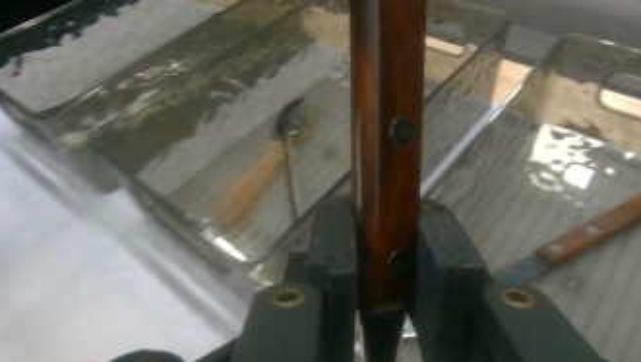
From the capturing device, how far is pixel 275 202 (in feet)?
1.010

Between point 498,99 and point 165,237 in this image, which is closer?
point 165,237

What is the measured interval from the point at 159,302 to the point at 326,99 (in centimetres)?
21.8

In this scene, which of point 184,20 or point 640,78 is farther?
point 184,20

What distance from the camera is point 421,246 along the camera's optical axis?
3.12 inches

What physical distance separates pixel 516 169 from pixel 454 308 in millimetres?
262

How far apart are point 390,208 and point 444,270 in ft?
0.048

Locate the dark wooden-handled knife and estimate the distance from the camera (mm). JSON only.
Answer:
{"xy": [384, 115], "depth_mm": 73}

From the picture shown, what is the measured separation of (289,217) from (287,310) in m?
0.233

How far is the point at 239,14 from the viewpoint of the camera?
14.40 inches

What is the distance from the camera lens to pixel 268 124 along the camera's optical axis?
0.368 m

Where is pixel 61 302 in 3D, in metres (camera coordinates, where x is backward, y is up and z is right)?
(-0.275, -0.079, -0.167)

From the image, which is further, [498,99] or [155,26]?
[155,26]

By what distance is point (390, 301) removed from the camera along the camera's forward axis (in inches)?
3.26

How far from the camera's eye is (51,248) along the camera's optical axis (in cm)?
30.7

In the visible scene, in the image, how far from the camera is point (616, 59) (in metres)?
0.267

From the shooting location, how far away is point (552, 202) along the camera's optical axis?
0.278 meters

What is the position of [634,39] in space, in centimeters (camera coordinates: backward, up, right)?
(-153.2, 53.1, 117.6)
